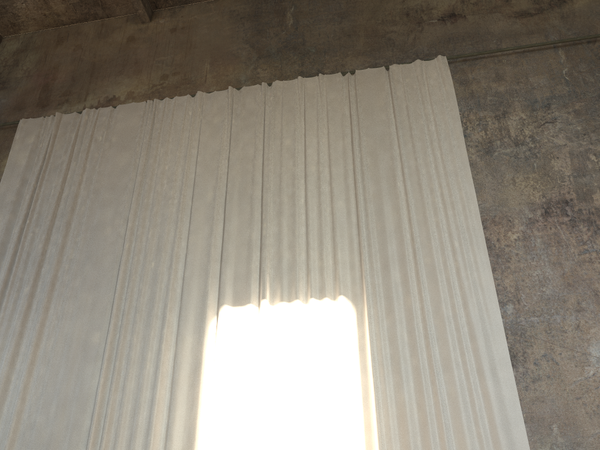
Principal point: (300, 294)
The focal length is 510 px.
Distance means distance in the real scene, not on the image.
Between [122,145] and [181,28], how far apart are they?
126 inches

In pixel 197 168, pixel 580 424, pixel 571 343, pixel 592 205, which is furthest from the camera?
pixel 197 168

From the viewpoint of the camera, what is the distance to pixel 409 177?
745cm

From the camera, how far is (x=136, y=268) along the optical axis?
295 inches

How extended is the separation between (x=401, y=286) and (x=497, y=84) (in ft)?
13.1

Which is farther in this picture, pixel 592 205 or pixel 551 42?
pixel 551 42

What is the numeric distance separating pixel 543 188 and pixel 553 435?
3418mm

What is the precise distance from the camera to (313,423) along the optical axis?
6006 mm

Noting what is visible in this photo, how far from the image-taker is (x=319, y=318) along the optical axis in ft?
21.8

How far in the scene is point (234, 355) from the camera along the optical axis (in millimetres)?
6620

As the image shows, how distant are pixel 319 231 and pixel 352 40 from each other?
419 cm

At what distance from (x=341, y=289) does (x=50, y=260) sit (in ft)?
14.9

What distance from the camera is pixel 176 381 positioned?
653 cm

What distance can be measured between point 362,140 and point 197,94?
10.4ft

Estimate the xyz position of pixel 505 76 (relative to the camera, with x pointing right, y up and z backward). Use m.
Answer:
(3.28, 3.48, -8.21)

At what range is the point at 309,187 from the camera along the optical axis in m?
7.60

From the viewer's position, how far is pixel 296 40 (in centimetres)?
948

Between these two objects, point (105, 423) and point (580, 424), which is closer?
point (580, 424)

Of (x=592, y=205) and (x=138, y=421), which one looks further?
(x=592, y=205)

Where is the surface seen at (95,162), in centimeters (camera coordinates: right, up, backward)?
(-345, 224, -869)

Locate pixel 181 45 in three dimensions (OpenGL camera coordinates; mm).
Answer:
(-2304, 4839, -9998)

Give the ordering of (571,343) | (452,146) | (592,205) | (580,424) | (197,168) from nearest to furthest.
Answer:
(580,424) → (571,343) → (592,205) → (452,146) → (197,168)

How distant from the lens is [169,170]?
829 cm
